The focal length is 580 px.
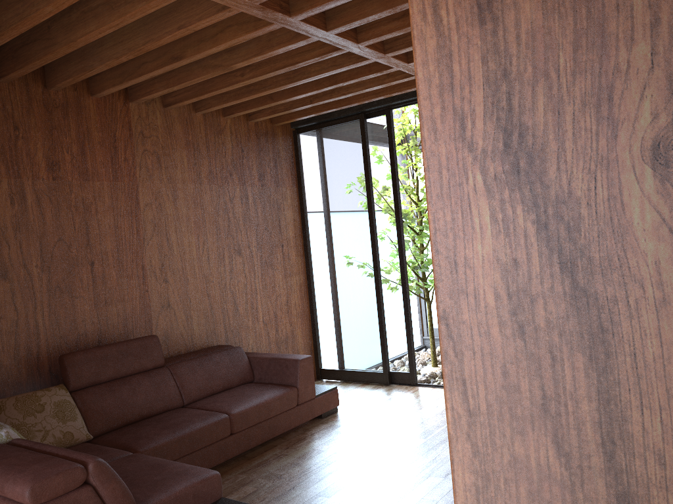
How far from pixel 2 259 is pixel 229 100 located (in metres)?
1.81

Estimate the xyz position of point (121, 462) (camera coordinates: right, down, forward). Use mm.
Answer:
(-1035, 957, 2690)

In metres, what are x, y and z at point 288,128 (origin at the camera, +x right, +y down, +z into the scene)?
(-0.51, -1.14, 5.21)

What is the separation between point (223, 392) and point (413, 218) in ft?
8.53

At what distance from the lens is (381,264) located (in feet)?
16.0

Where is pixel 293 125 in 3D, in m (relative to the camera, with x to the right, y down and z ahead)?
(-0.47, -1.16, 5.21)

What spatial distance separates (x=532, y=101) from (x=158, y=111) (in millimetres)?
4158

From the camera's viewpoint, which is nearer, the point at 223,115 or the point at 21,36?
the point at 21,36

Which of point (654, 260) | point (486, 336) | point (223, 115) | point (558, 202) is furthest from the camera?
point (223, 115)

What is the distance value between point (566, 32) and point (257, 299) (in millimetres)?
4588

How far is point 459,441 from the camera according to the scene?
11.9 inches

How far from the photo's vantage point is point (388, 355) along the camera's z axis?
16.1 feet

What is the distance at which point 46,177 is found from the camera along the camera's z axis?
11.2ft

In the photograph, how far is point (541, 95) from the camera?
266 mm

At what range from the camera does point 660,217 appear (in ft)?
0.79

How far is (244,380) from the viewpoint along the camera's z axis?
4043 millimetres

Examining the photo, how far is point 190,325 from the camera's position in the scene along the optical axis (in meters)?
4.18

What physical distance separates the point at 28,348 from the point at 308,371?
1.71m

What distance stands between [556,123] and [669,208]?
0.20 ft

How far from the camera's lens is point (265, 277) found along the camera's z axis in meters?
4.85

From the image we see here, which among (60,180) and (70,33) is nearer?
(70,33)

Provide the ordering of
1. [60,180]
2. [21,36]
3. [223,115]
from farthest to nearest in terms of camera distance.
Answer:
[223,115], [60,180], [21,36]

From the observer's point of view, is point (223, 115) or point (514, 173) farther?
point (223, 115)
